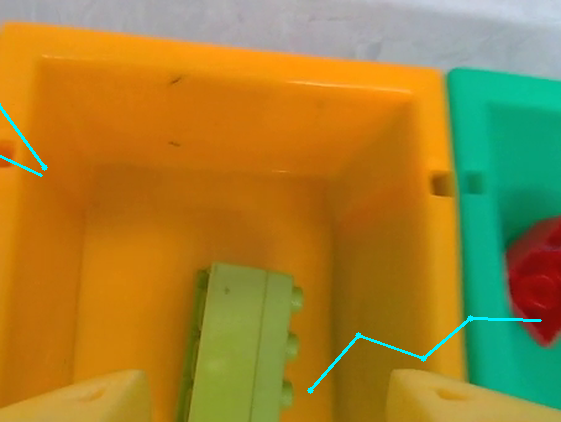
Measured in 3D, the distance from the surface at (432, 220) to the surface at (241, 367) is 7.4cm.
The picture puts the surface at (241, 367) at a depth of 15.3cm.
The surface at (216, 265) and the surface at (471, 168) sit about 8.2cm from each other.
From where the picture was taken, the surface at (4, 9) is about 19.5cm away.
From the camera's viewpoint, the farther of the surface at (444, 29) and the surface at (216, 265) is the surface at (444, 29).
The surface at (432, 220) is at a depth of 13.1cm.
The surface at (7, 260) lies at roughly 10.5cm from the camera.
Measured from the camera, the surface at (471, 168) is 13.5cm away.
